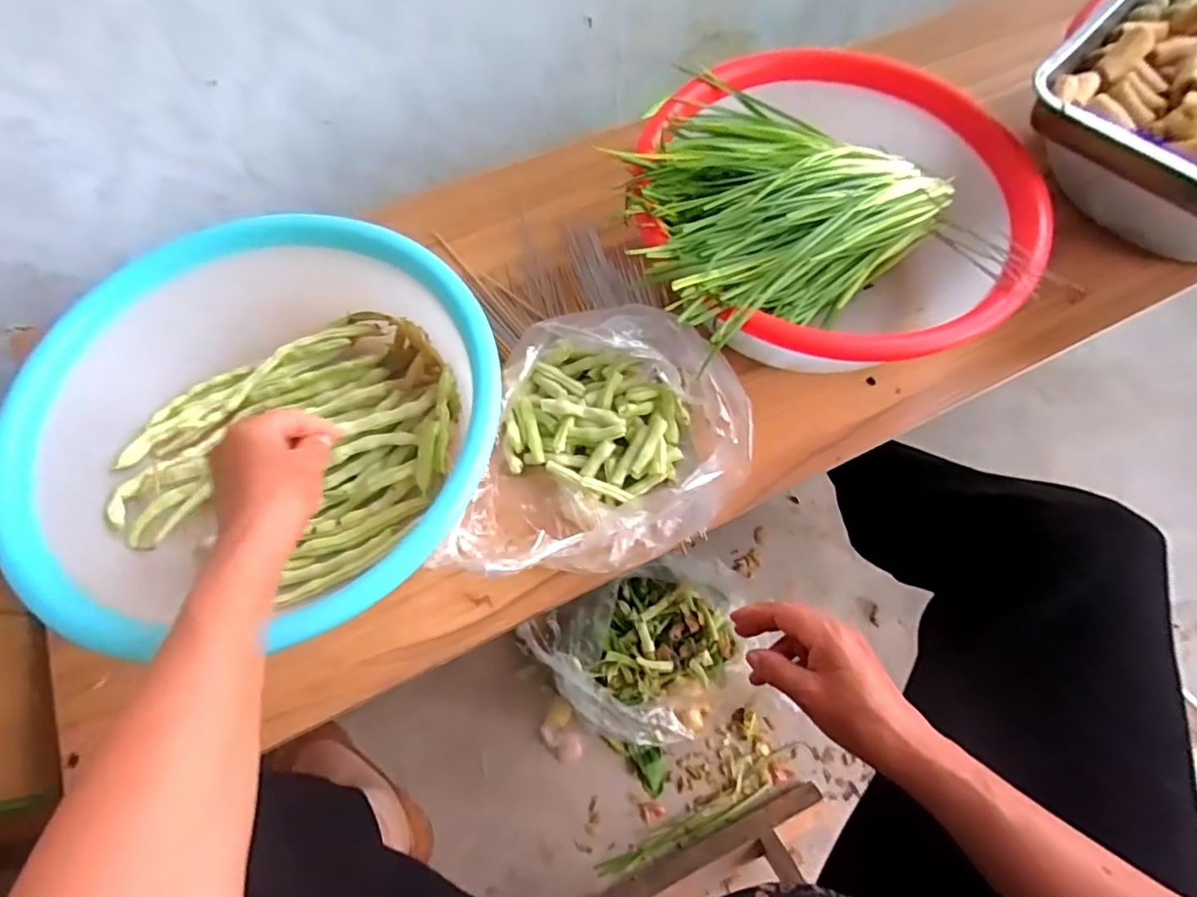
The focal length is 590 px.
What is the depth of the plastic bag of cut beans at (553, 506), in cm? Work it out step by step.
Endpoints: (427, 565), (726, 360)
Actual size ≈ 30.8 cm
Size in pixels = √((726 - 427)² + (565 - 360)²) = 363 px
Distance from the camera = focal length · actual size / size in pixels = 590 · 30.8 / 363 = 50.1 cm
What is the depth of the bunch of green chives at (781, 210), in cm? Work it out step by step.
Endpoints: (679, 320), (876, 149)
Actual size ≈ 24.5 cm
Size in pixels = √((876 - 679)² + (320 - 149)²) = 261 px
Distance from the camera = focal length · actual size / size in pixels = 590 · 24.5 / 261 = 55.4 cm
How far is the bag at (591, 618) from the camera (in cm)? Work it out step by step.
Endpoints: (558, 691), (749, 600)
Actual size ≈ 25.6 cm
Size in pixels = √((749 - 558)² + (691 - 600)²) = 212 px
Distance from the camera = focal length · actual size / size in pixels = 590 · 25.6 / 212 = 71.2 cm
